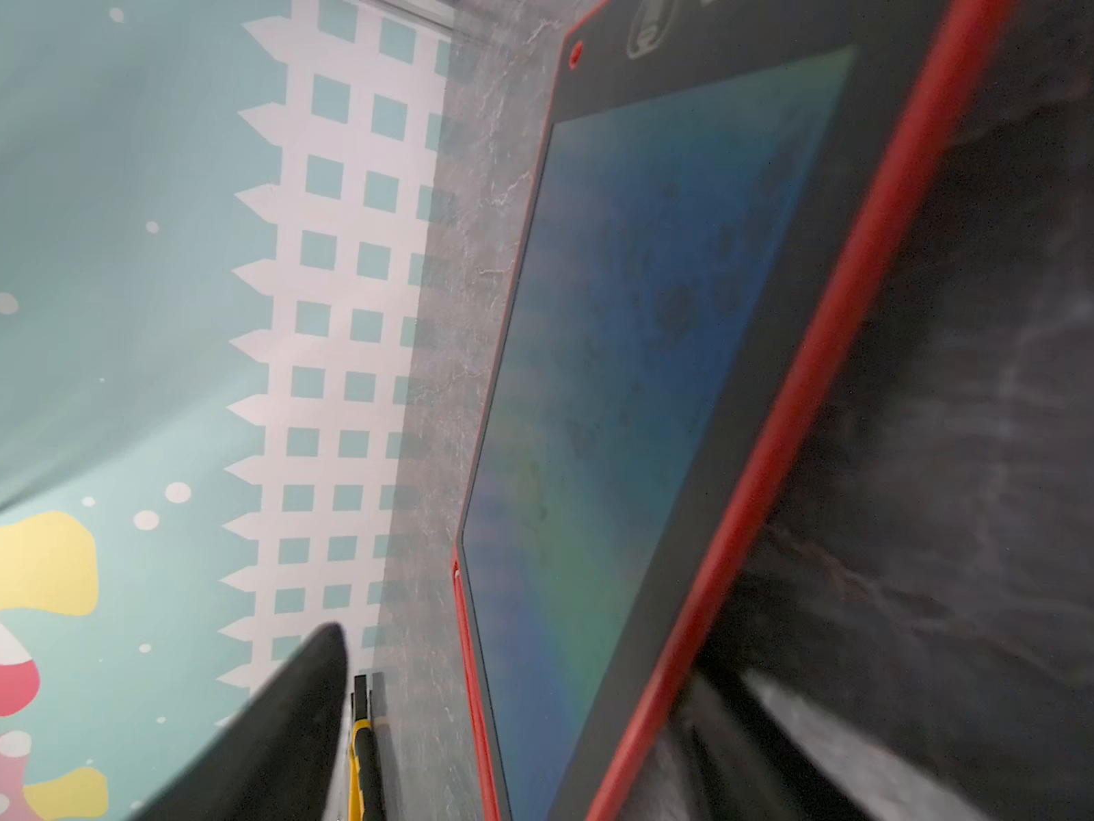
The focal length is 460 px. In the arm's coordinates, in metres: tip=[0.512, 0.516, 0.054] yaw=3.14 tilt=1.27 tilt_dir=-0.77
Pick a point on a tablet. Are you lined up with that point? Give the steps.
Tablet: pixel (747, 129)
Where the gripper would land if lowered straight down: (582, 654)
Gap right in the picture ~ 0.057 m
Gap up in the picture ~ 0.081 m
Picture right, in the arm's axes = (cos(yaw), sin(yaw)) = (cos(3.14), sin(3.14)) = (-1.000, 0.002)
Picture up, in the arm's axes = (-sin(yaw), cos(yaw)) = (-0.002, -1.000)
Move = gap right * picture right + gap up * picture up = 0.057 * (-1.000, 0.002) + 0.081 * (-0.002, -1.000) = (-0.057, -0.081) m
New position = tip + move = (0.512, 0.516) + (-0.057, -0.081) = (0.455, 0.435) m
Distance to move = sqrt((-0.057)**2 + (-0.081)**2) = 0.099 m
Lined up (within 0.02 m)? 0.099 >= 0.02, so no
